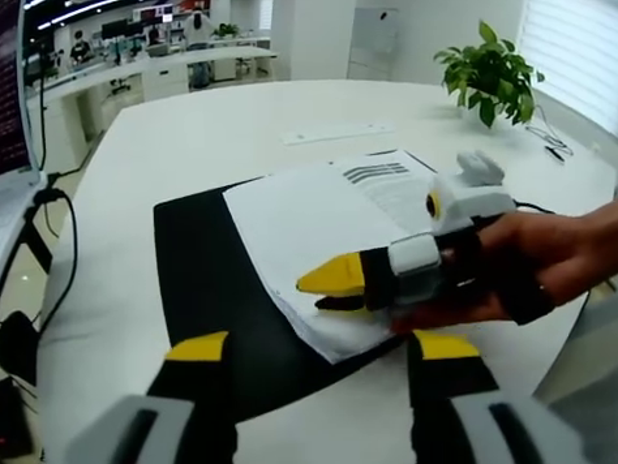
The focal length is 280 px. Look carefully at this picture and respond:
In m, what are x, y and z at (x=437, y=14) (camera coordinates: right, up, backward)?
(1.324, 2.239, -1.959)

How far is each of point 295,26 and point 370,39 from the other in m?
1.179

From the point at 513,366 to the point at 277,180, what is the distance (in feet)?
1.351

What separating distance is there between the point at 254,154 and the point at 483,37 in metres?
0.910

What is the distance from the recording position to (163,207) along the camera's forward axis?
0.370 m

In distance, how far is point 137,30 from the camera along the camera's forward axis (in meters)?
3.428

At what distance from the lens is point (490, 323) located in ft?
0.802

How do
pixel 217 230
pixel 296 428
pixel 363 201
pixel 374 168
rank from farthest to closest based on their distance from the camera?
1. pixel 374 168
2. pixel 363 201
3. pixel 217 230
4. pixel 296 428

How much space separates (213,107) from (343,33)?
258.3cm

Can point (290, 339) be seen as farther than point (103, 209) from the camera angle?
No

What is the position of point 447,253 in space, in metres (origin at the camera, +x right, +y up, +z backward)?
(0.099, -0.017, -0.179)

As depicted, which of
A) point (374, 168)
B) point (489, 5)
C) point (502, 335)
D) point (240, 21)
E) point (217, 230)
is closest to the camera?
point (502, 335)

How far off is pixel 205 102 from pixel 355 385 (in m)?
0.872

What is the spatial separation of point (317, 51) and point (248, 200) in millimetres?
2821

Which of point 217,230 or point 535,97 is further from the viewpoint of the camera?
point 535,97

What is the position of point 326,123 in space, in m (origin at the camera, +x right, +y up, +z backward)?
(0.042, 0.268, -0.642)

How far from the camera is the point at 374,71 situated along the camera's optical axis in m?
3.065

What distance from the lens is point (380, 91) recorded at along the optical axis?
3.223 feet

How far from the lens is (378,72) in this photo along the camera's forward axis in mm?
3016

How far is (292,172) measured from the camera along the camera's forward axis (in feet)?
1.464

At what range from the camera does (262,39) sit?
4.238 meters

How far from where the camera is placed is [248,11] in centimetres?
601.4

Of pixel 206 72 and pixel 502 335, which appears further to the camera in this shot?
pixel 206 72
